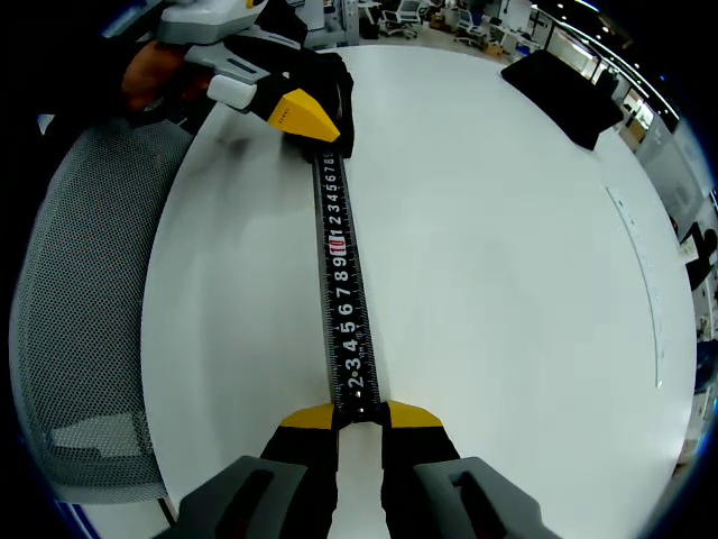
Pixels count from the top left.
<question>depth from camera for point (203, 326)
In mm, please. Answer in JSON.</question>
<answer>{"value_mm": 144}</answer>
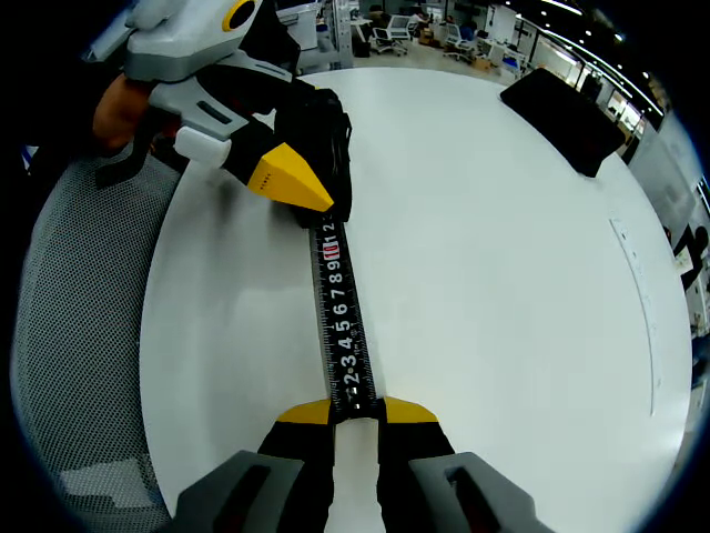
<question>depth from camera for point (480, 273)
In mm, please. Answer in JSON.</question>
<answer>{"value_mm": 155}</answer>
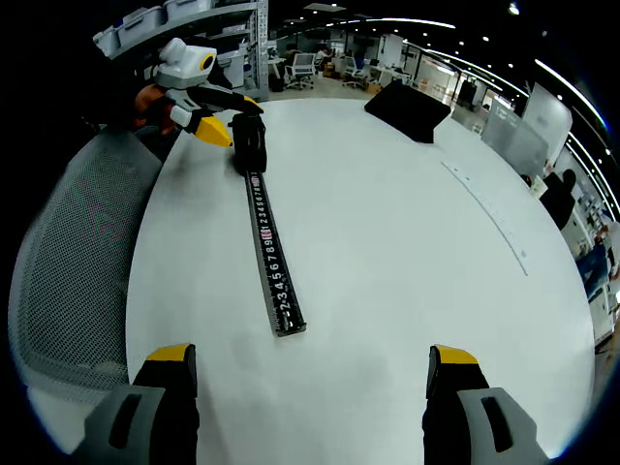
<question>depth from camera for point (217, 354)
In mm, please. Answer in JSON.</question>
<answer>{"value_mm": 149}</answer>
